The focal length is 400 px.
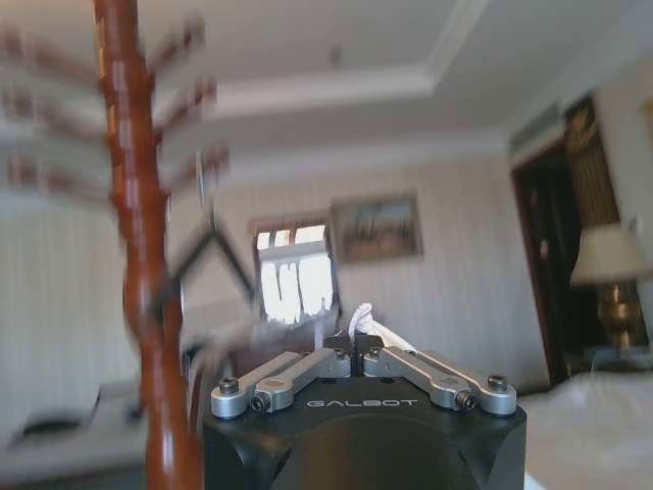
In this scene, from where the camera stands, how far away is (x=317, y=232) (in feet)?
12.20

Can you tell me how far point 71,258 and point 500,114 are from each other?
12.669 feet

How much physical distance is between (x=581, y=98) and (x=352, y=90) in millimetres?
1602

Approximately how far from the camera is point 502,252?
3822 mm

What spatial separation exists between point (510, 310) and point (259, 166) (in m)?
2.64

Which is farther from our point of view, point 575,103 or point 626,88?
point 575,103

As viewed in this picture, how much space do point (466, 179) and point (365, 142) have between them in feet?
3.94

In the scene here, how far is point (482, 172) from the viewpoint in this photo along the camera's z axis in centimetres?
394.3

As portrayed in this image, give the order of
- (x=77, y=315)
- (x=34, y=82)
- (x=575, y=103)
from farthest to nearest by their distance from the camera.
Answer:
(x=77, y=315) → (x=575, y=103) → (x=34, y=82)

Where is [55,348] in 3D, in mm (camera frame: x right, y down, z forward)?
(-2345, 842, 3423)

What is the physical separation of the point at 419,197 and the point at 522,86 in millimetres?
1322

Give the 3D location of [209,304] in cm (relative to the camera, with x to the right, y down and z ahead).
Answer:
(-105.5, 48.0, 356.2)

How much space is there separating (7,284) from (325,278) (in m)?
2.79

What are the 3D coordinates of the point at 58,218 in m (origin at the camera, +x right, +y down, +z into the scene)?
(-2.439, -0.286, 3.602)

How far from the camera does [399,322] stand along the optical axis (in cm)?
365.1

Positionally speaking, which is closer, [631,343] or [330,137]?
[631,343]

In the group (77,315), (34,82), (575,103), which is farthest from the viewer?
(77,315)

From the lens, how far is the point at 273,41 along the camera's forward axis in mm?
2141

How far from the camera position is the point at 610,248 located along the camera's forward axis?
241.3cm

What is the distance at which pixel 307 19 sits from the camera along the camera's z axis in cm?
201.9

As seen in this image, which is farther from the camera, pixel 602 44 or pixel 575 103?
pixel 575 103

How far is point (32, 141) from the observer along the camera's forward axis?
260.8 centimetres

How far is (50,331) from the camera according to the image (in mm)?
3445
